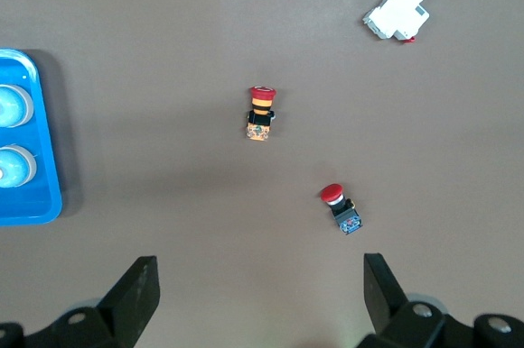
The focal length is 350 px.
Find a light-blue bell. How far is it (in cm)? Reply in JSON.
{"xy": [12, 100], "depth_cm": 49.2}
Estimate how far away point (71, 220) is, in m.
0.568
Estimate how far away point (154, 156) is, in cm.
55.1
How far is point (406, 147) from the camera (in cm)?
56.5
